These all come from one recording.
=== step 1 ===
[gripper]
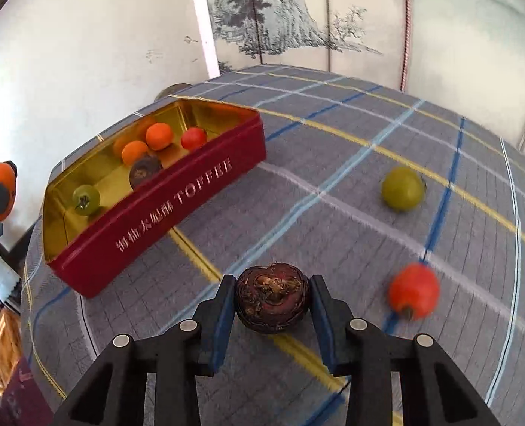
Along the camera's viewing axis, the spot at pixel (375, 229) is 16.0 centimeters out.
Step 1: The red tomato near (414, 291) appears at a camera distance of 9.8 centimeters.
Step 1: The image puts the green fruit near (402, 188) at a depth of 15.4 centimeters.
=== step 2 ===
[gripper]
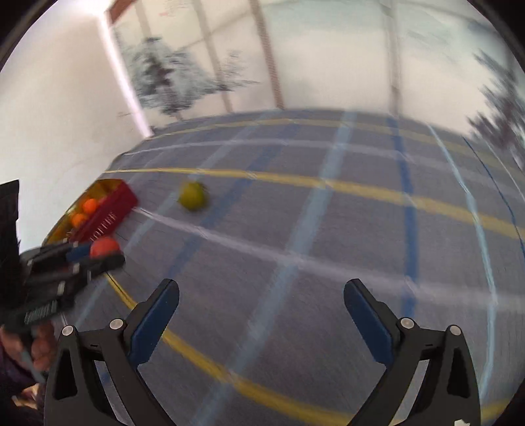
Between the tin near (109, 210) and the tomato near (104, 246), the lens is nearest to the tomato.
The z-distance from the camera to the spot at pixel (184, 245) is 21.0 centimeters.
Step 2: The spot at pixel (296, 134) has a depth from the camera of 34.9 centimeters.
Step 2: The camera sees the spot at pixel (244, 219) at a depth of 21.7 centimeters.
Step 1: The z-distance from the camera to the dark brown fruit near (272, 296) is 10.2 centimeters.
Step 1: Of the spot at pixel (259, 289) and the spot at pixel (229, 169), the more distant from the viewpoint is the spot at pixel (229, 169).
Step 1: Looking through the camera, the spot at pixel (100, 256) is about 14.0 centimeters away.
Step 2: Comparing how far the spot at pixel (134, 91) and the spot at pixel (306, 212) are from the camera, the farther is the spot at pixel (134, 91).
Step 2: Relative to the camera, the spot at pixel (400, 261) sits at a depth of 14.0 centimeters.
